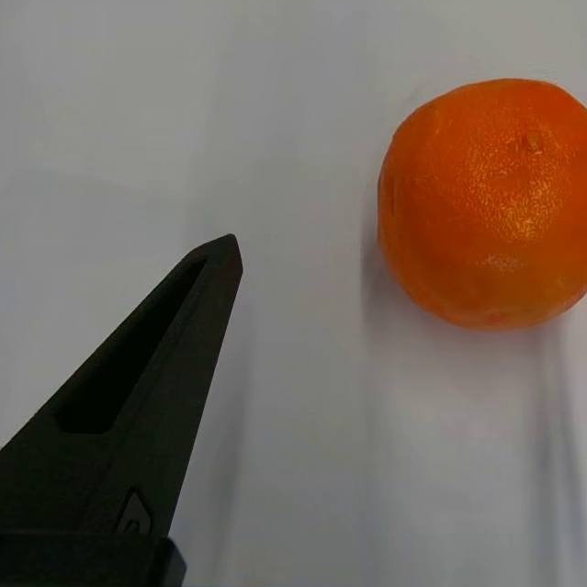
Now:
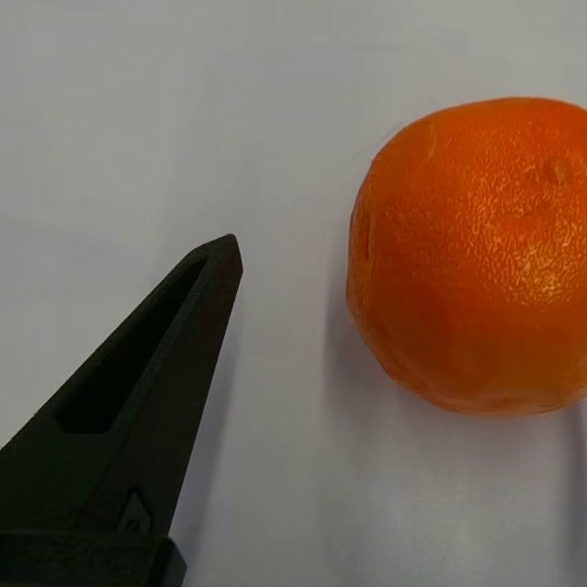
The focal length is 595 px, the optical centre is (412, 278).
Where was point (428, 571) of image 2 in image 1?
[447, 446]
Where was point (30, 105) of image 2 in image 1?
[102, 91]
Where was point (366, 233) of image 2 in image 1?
[390, 193]
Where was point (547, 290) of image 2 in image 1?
[525, 231]
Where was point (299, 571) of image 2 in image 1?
[351, 448]
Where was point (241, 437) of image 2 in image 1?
[300, 353]
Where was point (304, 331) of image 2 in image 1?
[343, 270]
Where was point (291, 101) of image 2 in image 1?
[318, 75]
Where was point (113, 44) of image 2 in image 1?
[163, 32]
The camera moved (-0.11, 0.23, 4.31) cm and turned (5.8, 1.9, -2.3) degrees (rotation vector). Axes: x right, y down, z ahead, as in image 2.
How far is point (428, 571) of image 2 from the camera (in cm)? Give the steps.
Same point in image 1: (447, 446)
Lens distortion: small
With the camera's turn undone = (447, 446) rotated by (-5.8, -1.9, 2.3) degrees = (420, 514)
Shift in y = 514 - 571 = -57 px
Pixels from centre = 514 - 278 = 236 px
Depth = (focal length * move down - pixels from centre * move ahead) / shift = (595 * 0.23 - 236 * 4.31) / (-57) = (136.85 - 1017.16) / (-57) = -880.31 / (-57) = 15.4 cm
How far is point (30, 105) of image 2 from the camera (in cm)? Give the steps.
Same point in image 1: (102, 91)
Lens distortion: small
With the camera's turn undone = (102, 91) rotated by (-5.8, -1.9, 2.3) degrees = (92, 140)
Shift in x = 92 - 30 = 62 px
Pixels from centre = 92 - 412 = -320 px
Depth = (focal length * move right - pixels from centre * move ahead) / shift = (595 * (-0.11) - (-320) * 4.31) / 62 = (-65.45 - (-1379.2)) / 62 = 1313.75 / 62 = 21.2 cm
